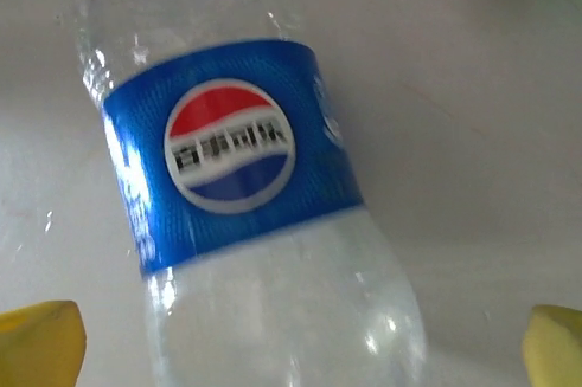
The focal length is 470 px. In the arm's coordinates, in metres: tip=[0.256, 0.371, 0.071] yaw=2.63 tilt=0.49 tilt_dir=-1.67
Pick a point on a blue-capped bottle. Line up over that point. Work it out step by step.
Blue-capped bottle: pixel (253, 231)
Where the gripper would land: (306, 322)
Offset right in the picture ≈ -0.009 m
Offset up in the picture ≈ 0.020 m
Picture right, in the arm's axes = (cos(yaw), sin(yaw)) = (cos(2.63), sin(2.63)) = (-0.872, 0.490)
Picture up, in the arm's axes = (-sin(yaw), cos(yaw)) = (-0.490, -0.872)
Move = offset right * picture right + offset up * picture up = -0.009 * (-0.872, 0.490) + 0.020 * (-0.490, -0.872) = (-0.002, -0.022) m
Goal = tip + move = (0.256, 0.371) + (-0.002, -0.022) = (0.254, 0.349) m
Length of the move = sqrt((-0.002)^2 + (-0.022)^2) = 0.022 m
Lined up before the move (within 0.02 m)? 0.022 >= 0.02, so no
